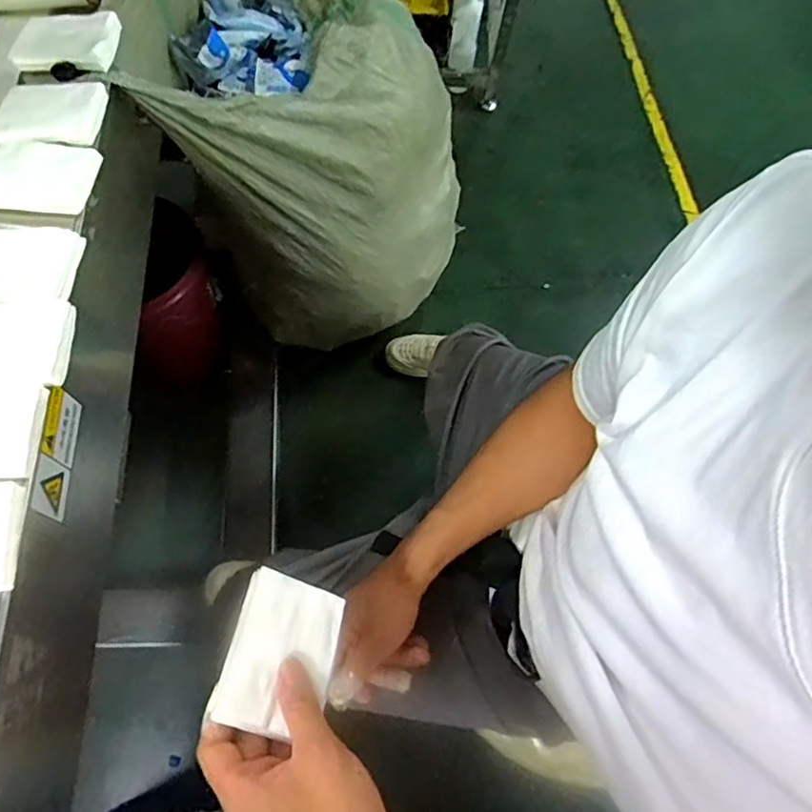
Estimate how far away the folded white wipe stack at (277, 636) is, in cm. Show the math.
Edges: (302, 581), (256, 735)
Physical size: about 11.4 cm
Size in the image = sqrt((302 - 256)^2 + (735 - 581)^2) = 161 px
Focal length: about 590 px
Distance from the camera = focal length * physical size / size in the image = 590 * 11.4 / 161 = 41.8 cm
